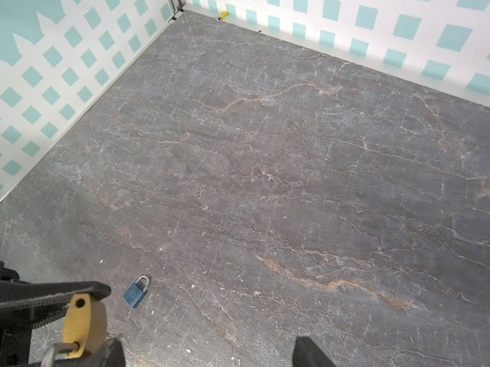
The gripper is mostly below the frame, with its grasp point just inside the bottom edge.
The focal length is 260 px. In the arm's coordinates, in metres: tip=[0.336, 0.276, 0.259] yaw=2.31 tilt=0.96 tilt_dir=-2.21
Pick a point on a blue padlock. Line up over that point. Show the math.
Blue padlock: pixel (134, 295)
Where the gripper would land: (261, 351)
Offset right in the image ≈ -0.174 m
Offset up in the image ≈ 0.069 m
Image right, in the arm's axes = (cos(yaw), sin(yaw)) = (cos(2.31), sin(2.31)) = (-0.674, 0.739)
Image up, in the arm's axes = (-sin(yaw), cos(yaw)) = (-0.739, -0.674)
Move = offset right × image right + offset up × image up = -0.174 × (-0.674, 0.739) + 0.069 × (-0.739, -0.674) = (0.066, -0.175) m
Goal = tip + move = (0.336, 0.276) + (0.066, -0.175) = (0.402, 0.101) m
Distance to move = √(0.066² + (-0.175)²) = 0.187 m
Lined up before the move (within 0.02 m)? 0.187 ≥ 0.02, so no
